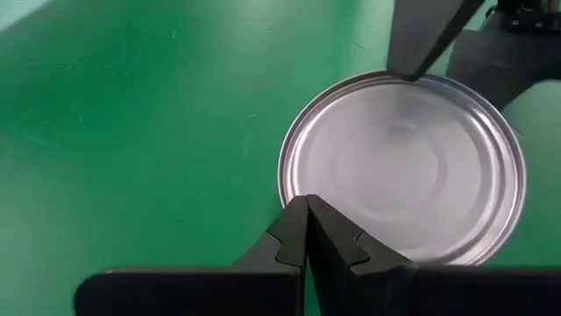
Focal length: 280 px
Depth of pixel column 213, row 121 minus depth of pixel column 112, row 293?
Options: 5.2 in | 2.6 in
5.2 in
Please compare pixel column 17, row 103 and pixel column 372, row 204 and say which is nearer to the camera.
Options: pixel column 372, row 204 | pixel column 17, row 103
pixel column 372, row 204
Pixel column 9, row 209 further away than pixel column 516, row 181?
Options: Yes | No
Yes
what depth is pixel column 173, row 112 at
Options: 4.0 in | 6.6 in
6.6 in
